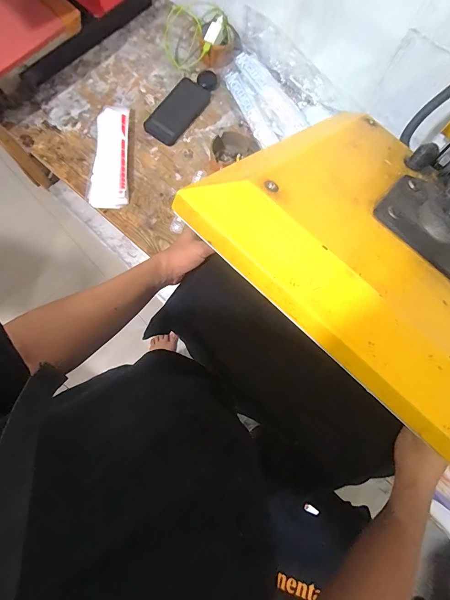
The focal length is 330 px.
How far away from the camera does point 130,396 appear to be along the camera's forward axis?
24.66 inches

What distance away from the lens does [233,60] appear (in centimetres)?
78.5

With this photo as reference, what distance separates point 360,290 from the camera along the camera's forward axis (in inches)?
10.31

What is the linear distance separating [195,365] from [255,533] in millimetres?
314

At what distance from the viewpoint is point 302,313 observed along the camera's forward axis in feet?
0.871

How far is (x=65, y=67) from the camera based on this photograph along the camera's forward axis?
790 mm

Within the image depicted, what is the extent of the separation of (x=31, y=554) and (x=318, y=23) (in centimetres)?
104.7

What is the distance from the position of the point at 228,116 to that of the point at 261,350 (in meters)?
0.547

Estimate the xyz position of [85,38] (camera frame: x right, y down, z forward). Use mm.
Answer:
(-338, -635, 800)

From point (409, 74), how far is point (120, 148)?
1.905ft

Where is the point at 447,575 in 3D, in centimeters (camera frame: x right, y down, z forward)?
(81.0, 100.5, 120.1)

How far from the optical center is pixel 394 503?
0.423 meters

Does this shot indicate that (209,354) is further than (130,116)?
No

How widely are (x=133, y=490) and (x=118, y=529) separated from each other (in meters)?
0.060

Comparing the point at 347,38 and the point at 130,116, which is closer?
the point at 347,38

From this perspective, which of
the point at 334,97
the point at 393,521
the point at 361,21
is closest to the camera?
the point at 393,521

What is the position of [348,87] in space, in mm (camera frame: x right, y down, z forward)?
(260, -446, 691)

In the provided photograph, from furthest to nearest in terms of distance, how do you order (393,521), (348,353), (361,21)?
(361,21)
(393,521)
(348,353)

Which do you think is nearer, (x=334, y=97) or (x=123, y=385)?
(x=123, y=385)

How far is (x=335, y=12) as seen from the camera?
60.4cm

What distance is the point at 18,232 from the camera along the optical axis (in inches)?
64.06

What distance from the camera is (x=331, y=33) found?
2.095 ft

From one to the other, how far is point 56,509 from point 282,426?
1.352 ft
